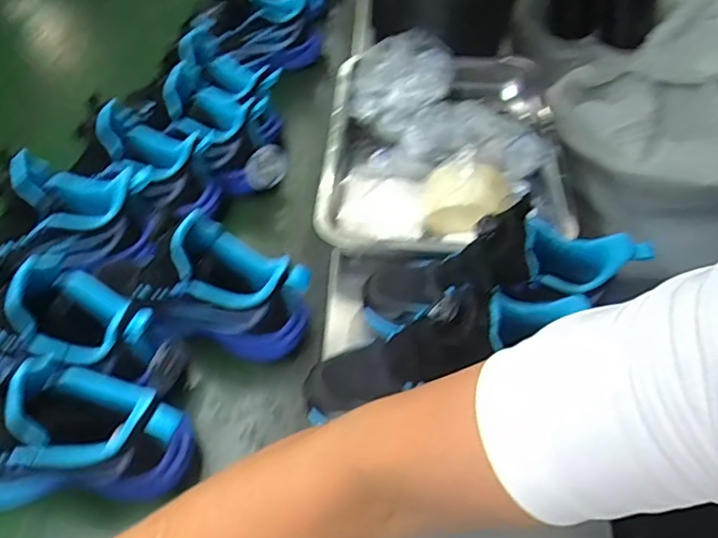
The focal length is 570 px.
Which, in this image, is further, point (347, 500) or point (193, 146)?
point (193, 146)

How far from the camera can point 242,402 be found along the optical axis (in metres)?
0.548

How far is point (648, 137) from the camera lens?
92.9 cm

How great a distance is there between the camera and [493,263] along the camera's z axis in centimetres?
48.1

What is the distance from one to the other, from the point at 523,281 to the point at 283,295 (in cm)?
20.8

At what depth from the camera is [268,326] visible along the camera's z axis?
0.530m

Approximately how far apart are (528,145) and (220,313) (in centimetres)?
40.5

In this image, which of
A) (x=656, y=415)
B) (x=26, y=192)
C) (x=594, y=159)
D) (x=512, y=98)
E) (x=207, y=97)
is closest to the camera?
(x=656, y=415)

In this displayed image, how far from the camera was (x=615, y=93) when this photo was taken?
97.9 centimetres

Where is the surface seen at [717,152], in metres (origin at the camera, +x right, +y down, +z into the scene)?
(0.553, -0.179, 0.894)

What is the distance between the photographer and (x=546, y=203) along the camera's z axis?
0.649m

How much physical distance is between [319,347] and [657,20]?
0.870m

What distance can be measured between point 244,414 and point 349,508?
294 mm

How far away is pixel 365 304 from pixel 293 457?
281 mm

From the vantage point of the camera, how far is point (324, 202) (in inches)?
23.53

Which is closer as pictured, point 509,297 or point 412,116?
point 509,297

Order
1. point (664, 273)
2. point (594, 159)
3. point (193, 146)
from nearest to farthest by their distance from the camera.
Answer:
point (193, 146)
point (594, 159)
point (664, 273)

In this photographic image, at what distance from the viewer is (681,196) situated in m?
0.912

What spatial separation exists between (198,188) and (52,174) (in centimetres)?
15.3

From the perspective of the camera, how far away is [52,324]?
50.4 centimetres

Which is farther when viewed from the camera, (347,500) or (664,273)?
(664,273)

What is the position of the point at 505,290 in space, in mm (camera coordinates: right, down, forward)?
(122, 18, 480)

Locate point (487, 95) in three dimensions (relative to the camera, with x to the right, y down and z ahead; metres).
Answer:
(0.179, -0.243, 0.800)
